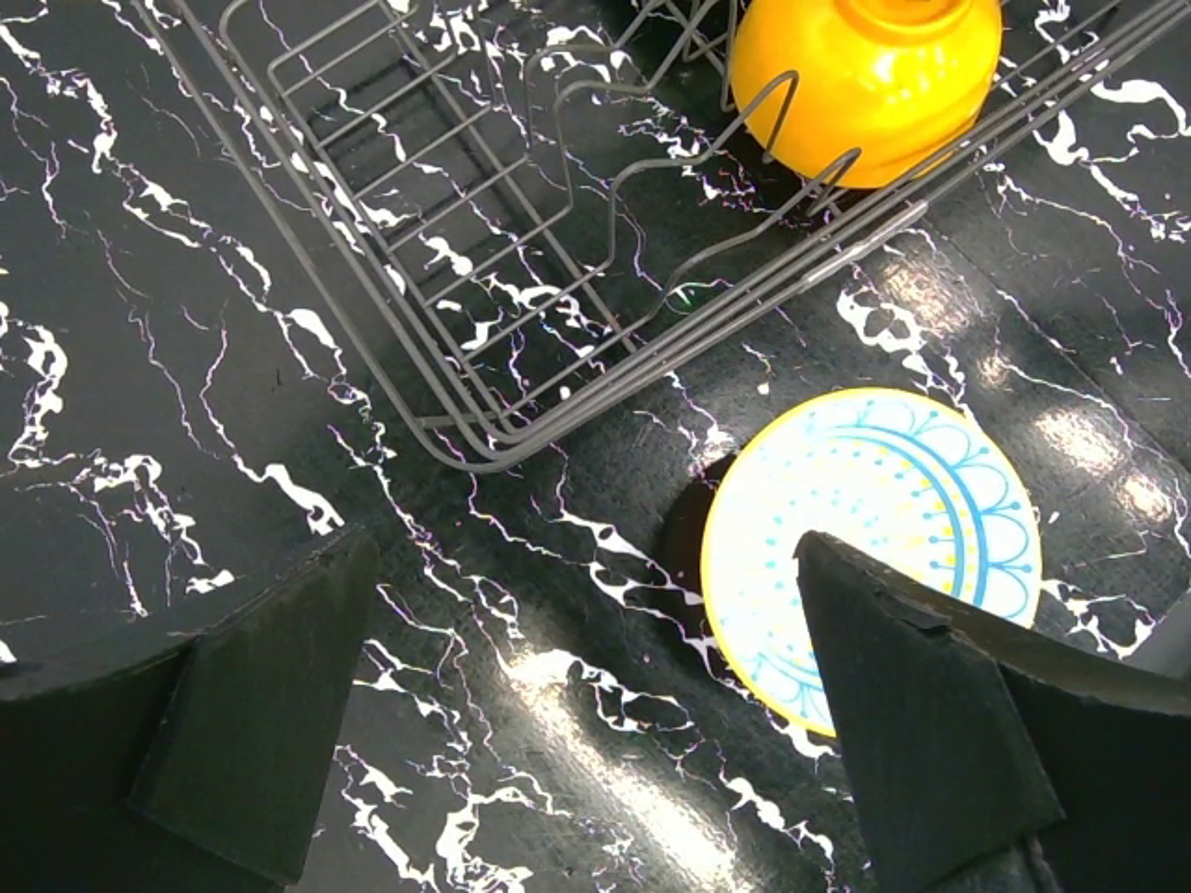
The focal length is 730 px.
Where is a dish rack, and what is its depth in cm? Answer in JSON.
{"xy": [503, 307], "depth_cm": 33.5}
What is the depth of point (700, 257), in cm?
33.5
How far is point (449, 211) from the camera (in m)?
0.339
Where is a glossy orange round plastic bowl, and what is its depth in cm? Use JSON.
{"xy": [896, 73], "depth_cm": 27.1}
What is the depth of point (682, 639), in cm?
31.7
